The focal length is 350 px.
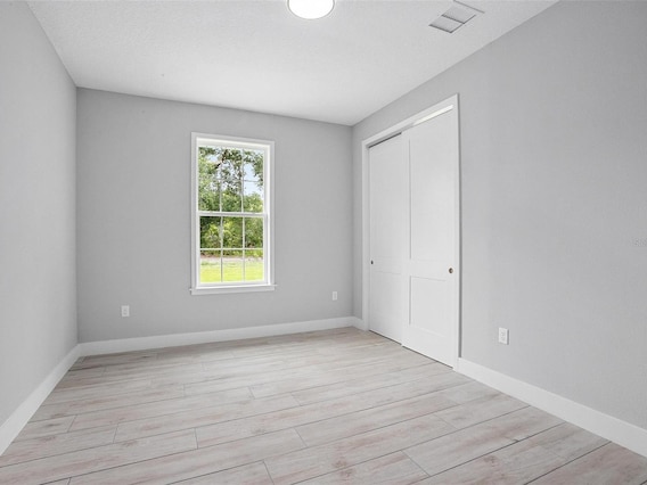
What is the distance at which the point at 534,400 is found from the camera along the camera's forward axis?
2511mm

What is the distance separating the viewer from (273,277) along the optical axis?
4.30 m

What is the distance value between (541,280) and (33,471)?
10.3 feet

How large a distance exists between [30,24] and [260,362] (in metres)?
3.09

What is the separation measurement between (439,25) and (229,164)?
2.60 m

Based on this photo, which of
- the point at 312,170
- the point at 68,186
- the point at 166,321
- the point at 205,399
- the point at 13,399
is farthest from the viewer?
the point at 312,170

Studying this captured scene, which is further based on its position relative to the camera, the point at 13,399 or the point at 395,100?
the point at 395,100

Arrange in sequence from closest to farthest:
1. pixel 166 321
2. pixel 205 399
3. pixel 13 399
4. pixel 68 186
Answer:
pixel 13 399 < pixel 205 399 < pixel 68 186 < pixel 166 321

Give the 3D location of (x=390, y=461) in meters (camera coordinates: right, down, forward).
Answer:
(0.34, 1.14, 1.85)

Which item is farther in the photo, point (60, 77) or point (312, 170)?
point (312, 170)

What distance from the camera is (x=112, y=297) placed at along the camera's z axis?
3551 millimetres

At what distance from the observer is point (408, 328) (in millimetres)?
3802

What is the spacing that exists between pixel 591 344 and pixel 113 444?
2869 mm

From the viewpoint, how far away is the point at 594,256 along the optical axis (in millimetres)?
2200

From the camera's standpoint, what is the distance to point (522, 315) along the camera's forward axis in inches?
103

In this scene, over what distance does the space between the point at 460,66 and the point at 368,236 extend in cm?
215

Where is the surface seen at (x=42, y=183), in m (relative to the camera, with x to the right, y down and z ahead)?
(-2.03, -0.42, 2.47)

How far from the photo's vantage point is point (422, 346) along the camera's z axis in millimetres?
3599

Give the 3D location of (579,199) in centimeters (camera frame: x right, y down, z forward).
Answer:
(159, -27, 228)

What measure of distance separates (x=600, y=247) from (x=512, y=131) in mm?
1034

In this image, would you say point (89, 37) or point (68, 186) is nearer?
point (89, 37)

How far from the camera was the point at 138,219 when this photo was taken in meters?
3.65

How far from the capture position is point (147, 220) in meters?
3.69
